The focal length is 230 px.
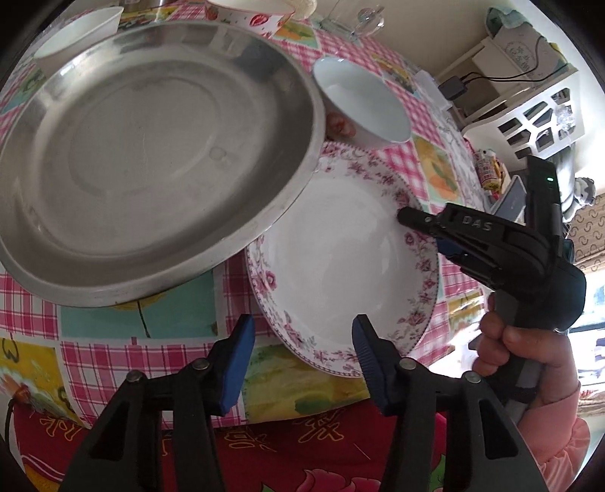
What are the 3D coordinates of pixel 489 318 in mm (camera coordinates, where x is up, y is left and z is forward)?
(-40, -129, 117)

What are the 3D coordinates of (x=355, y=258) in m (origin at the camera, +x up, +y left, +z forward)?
(0.002, -0.043, 0.182)

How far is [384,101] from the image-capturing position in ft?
0.641

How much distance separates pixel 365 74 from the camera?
0.184 meters

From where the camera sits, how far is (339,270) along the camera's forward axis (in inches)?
6.84

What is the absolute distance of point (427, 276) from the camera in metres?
0.194

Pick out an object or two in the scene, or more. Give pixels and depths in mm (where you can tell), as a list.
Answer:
- plain white bowl (76, 34)
- large steel pan (143, 144): 105 mm

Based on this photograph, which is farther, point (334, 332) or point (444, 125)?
point (444, 125)

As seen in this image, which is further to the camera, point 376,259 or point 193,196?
point 376,259

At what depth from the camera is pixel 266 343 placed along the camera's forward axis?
0.144 metres

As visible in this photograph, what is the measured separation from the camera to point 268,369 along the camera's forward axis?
14.1 cm

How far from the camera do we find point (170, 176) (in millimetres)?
107

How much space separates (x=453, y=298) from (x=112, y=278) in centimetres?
32.3

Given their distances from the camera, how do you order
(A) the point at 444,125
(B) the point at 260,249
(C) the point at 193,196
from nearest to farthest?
(C) the point at 193,196 < (B) the point at 260,249 < (A) the point at 444,125

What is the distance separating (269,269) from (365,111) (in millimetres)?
192

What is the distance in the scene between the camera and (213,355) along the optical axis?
83mm

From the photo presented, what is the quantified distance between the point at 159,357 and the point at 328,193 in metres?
0.170

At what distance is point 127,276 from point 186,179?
0.214ft
